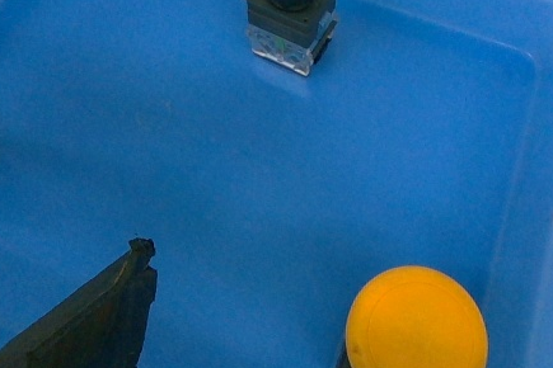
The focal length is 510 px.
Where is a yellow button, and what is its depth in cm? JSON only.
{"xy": [413, 341], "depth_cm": 14.0}
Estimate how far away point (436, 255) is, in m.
0.235
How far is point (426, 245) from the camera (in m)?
0.237
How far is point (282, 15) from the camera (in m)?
0.231
